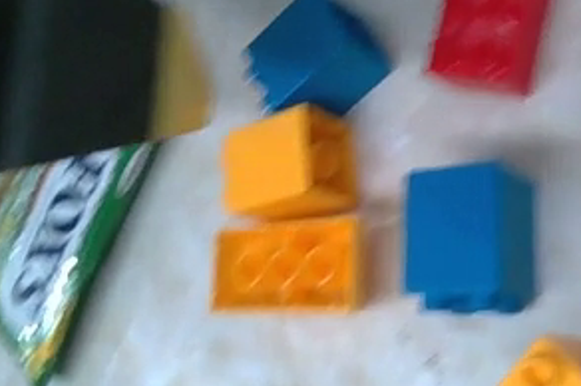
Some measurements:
[request] Would a left-to-right scan of this photo reach the blue lego at [470, 211] before the square yellow brick at [289, 162]? Answer in JSON.
[reply] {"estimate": "no"}
[request] Does nudging the blue lego at [470, 211] toward the left edge of the picture mean closing in on the square yellow brick at [289, 162] sideways? Answer in JSON.
[reply] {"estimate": "yes"}
